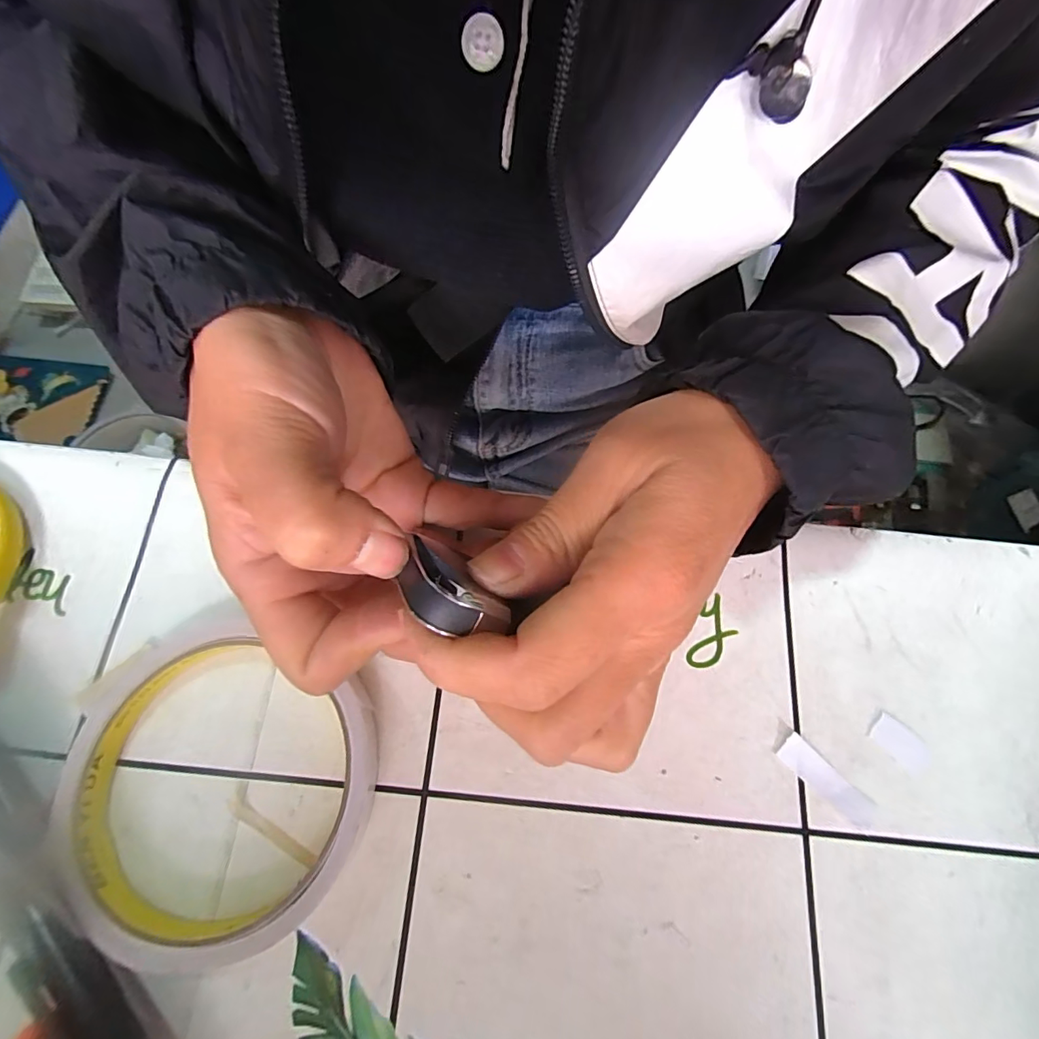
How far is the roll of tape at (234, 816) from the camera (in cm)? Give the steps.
Edges: (211, 622), (208, 970)
Real size: about 10.6 cm
Apparent size = sqrt((211 - 208)^2 + (970 - 622)^2) = 348 px
Focal length: about 480 px
Distance = focal length * real size / apparent size = 480 * 10.6 / 348 = 14.6 cm
